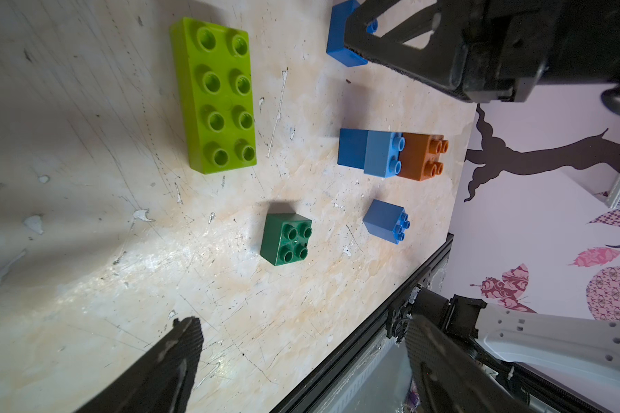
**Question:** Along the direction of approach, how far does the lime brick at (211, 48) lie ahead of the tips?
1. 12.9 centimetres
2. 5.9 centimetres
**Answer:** 2.

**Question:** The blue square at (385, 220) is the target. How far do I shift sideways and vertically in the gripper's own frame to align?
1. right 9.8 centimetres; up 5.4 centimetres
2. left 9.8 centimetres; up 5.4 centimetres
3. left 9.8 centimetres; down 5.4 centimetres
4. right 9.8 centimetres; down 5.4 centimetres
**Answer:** 4.

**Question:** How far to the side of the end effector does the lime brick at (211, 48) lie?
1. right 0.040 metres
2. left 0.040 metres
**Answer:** 2.

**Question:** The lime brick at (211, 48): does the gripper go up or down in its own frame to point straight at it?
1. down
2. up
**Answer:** 2.

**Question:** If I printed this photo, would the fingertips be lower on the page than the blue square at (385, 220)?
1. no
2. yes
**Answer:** 2.

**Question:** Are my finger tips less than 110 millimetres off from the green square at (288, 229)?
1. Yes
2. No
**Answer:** 1.

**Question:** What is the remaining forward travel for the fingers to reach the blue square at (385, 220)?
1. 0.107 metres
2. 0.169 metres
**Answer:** 2.

